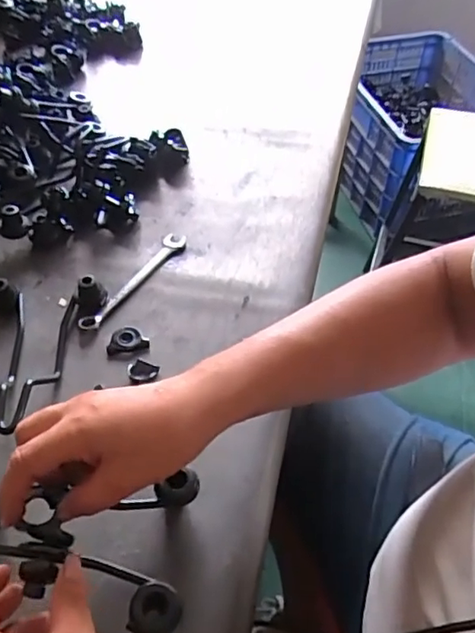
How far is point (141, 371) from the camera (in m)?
0.531
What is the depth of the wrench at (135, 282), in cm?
61.8
